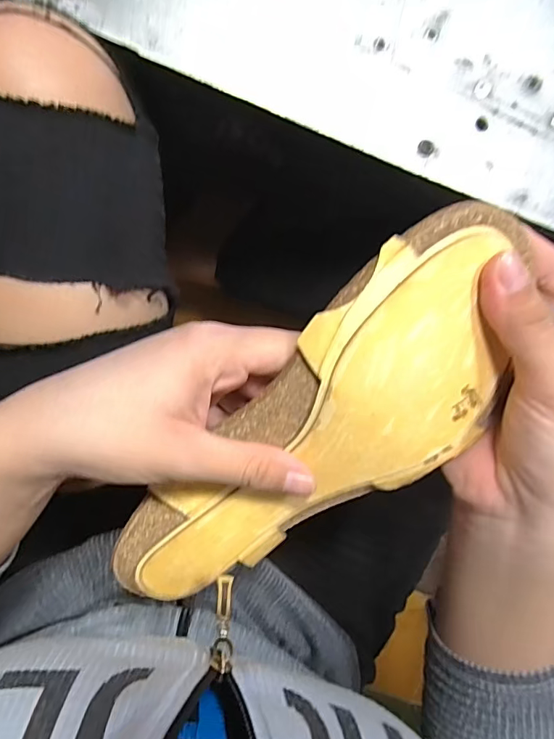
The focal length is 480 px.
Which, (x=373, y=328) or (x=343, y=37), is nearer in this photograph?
(x=373, y=328)

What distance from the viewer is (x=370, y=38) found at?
310 millimetres

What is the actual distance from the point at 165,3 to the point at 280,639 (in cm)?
41.7

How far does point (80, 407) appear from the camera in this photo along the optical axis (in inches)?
7.41

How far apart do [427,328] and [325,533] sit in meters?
0.236

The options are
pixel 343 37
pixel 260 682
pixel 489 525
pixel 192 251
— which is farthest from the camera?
pixel 192 251

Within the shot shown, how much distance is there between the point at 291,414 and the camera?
206mm

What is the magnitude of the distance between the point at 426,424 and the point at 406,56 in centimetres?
25.2

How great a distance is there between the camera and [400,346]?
0.188 meters

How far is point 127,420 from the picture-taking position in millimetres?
187

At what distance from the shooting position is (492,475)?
207 millimetres

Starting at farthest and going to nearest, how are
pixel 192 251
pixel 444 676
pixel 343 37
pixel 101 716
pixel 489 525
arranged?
pixel 192 251, pixel 343 37, pixel 444 676, pixel 489 525, pixel 101 716

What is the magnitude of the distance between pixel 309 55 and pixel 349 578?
37.6 cm

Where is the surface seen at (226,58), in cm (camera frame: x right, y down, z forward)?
(-3.2, -19.8, 30.8)

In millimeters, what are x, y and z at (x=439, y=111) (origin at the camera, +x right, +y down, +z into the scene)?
(108, -171, 321)

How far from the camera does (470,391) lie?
202 mm

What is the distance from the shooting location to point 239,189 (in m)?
0.653

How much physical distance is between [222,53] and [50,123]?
0.398 ft

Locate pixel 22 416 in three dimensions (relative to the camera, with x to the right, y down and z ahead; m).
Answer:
(-0.101, 0.018, 0.191)

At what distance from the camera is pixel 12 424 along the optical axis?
7.51 inches

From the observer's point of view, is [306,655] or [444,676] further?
[306,655]

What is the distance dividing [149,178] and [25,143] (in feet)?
0.269

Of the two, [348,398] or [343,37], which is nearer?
[348,398]
